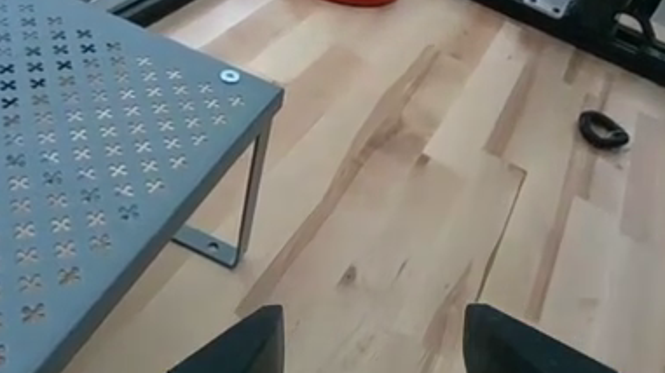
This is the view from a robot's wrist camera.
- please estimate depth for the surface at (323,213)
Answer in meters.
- 0.405 meters
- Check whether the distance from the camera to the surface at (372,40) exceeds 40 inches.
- Nope
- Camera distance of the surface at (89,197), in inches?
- 7.8 inches
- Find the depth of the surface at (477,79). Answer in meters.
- 0.586 meters
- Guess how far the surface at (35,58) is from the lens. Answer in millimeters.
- 244 millimeters
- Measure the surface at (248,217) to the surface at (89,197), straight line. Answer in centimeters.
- 13.2 centimeters
